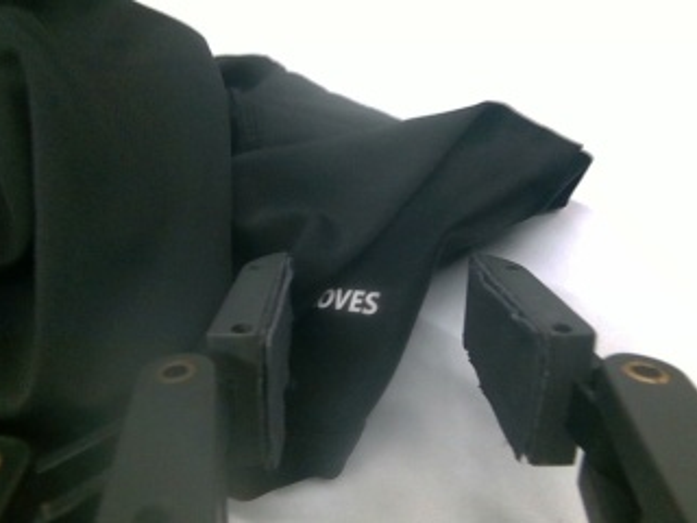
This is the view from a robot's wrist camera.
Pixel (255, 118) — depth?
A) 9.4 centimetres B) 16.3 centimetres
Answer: B
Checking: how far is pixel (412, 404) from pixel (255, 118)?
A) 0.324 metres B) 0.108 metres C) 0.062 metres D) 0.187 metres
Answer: B
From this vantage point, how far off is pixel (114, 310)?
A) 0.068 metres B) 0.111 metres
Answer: B
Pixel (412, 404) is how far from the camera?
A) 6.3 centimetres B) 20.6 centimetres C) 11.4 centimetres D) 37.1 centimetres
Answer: C
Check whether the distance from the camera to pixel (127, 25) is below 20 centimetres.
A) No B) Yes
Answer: B
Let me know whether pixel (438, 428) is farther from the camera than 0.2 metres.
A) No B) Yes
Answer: A
